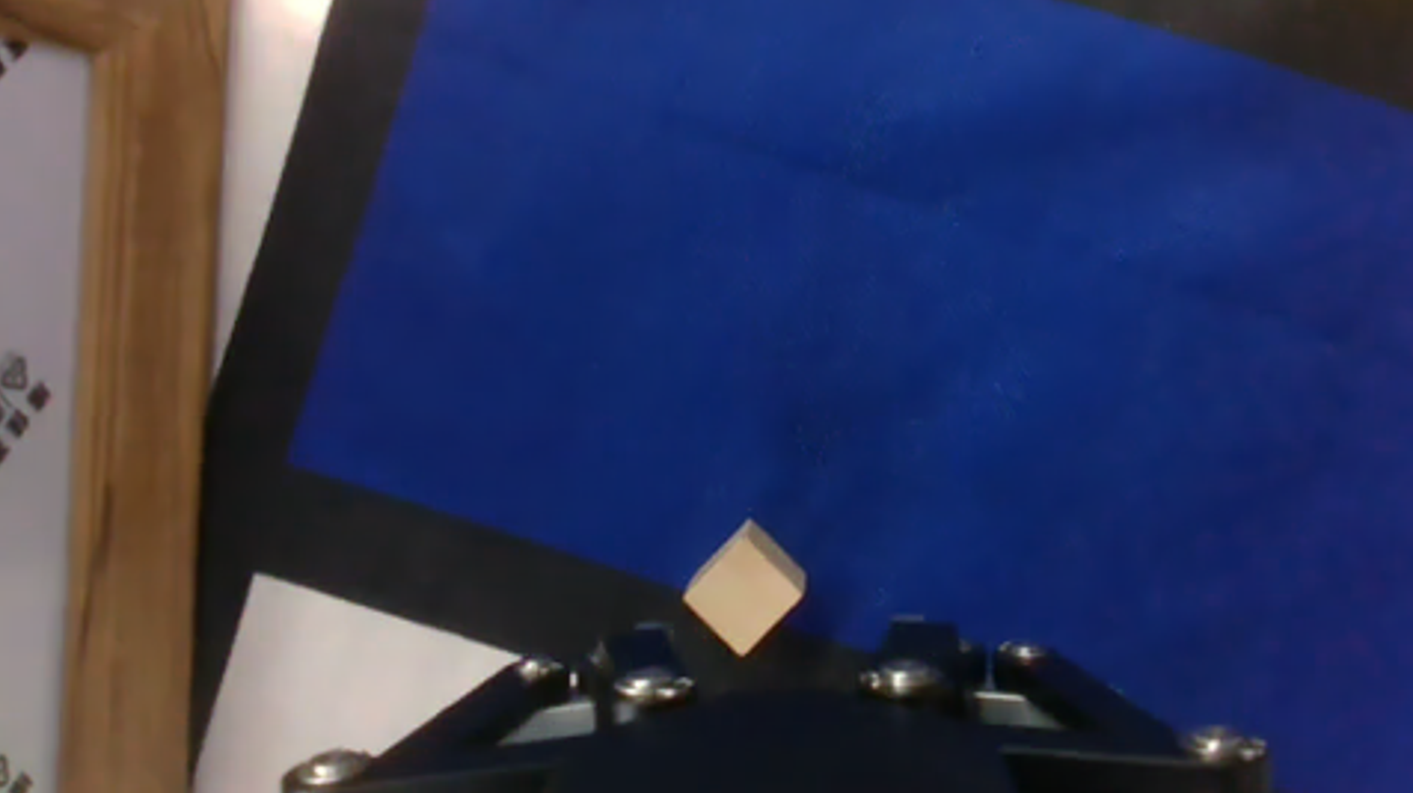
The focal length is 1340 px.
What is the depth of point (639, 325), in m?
0.31
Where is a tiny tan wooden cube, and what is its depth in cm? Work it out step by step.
Pixel: (749, 583)
Edge pixels: (708, 625), (782, 552)
Size in the image = √((782 - 708)² + (625 - 552)²) = 104 px
Actual size ≈ 2.3 cm
Distance from the camera = focal length · actual size / size in the image = 1340 · 2.3 / 104 = 29.6 cm
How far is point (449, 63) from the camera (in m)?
0.31
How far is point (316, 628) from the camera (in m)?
0.32
